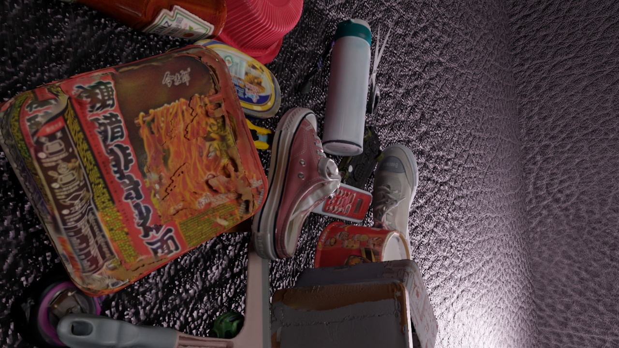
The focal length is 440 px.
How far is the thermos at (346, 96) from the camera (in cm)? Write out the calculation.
Edge pixels: (354, 19), (341, 155)
True size parallel to the image plane ≈ 22.4 cm
Size in pixels = √((354 - 341)² + (155 - 19)²) = 137 px
Depth = focal length · true size / size in pixels = 440 · 22.4 / 137 = 71.9 cm
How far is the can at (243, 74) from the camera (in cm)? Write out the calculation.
Edge pixels: (210, 39), (267, 118)
True size parallel to the image plane ≈ 11.2 cm
Size in pixels = √((267 - 210)² + (118 - 39)²) = 97 px
Depth = focal length · true size / size in pixels = 440 · 11.2 / 97 = 50.8 cm
